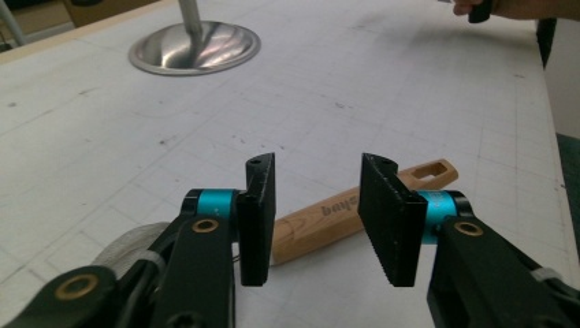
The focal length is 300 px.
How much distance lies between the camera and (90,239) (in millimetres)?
163

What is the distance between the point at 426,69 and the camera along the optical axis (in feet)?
1.028

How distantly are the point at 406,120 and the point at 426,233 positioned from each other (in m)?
0.186

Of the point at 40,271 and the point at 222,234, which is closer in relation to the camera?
the point at 222,234

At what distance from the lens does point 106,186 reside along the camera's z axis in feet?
0.629

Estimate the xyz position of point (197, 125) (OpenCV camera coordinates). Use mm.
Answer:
(-75, -32, 239)

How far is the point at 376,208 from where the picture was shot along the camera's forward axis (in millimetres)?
93

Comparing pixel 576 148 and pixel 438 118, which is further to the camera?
pixel 576 148

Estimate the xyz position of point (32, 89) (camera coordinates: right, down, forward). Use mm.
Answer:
(-244, -71, 278)

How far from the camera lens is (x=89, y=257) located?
15.6 cm

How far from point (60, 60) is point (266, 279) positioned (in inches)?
14.63

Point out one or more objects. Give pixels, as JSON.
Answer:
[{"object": "wooden handle", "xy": [352, 212]}]

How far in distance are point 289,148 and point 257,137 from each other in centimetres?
2.7

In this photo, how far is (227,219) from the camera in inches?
2.85

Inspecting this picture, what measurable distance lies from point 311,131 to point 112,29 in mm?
332

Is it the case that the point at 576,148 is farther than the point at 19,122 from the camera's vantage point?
Yes

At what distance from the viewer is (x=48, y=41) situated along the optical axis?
358 millimetres

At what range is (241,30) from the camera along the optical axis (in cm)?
36.9
